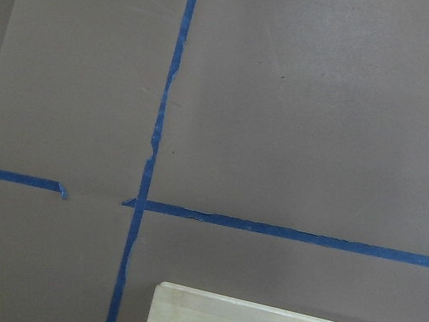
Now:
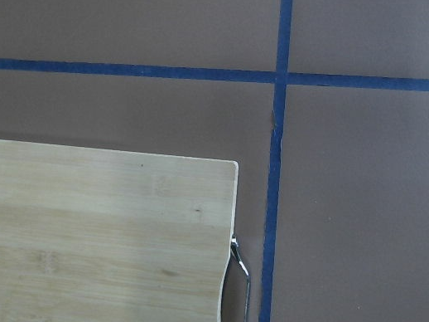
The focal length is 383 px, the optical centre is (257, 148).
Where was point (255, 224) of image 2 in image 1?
out of view
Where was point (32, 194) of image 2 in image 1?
out of view
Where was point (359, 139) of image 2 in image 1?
out of view
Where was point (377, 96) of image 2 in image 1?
out of view
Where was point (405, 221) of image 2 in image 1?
out of view
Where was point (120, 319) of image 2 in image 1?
out of view
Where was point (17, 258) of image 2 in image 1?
out of view
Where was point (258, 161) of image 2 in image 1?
out of view
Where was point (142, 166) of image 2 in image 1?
out of view
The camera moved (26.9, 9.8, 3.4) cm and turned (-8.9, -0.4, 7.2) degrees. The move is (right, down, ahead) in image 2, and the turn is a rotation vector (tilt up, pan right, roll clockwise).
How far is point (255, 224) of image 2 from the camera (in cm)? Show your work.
Same point in image 1: out of view, so can't triangulate
Depth ≈ 33.3 cm
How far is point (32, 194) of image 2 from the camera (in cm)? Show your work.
Same point in image 1: out of view, so can't triangulate
Depth ≈ 33.4 cm
